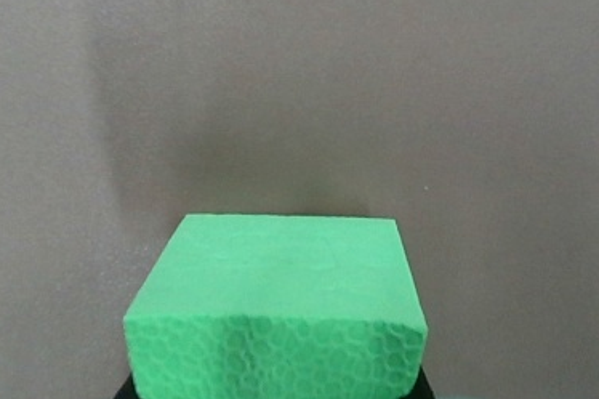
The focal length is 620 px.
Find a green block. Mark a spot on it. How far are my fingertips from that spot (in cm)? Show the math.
Where the fingertips would meet: pixel (281, 362), depth ≈ 16.4 cm
Green block: pixel (274, 327), depth ≈ 11.9 cm
Ahead = object depth - fingertip depth = 11.9 - 16.4 = -4.5 cm
Right of the fingertips ≈ 0.2 cm
Down from the fingertips ≈ -2.3 cm
Total distance = √(ahead² + right² + down²) = √((-4.5)² + 0.2² + (-2.3)²) = 5.1 cm
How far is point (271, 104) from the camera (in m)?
0.173
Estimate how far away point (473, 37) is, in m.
0.173
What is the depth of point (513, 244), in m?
0.188
